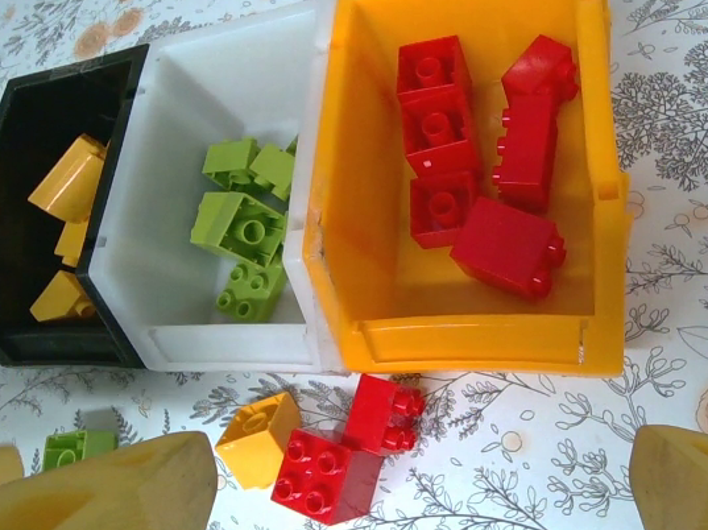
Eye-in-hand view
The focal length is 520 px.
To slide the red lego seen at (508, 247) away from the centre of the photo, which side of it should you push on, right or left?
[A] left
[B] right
A
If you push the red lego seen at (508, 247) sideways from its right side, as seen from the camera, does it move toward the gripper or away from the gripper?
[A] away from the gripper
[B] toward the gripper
B
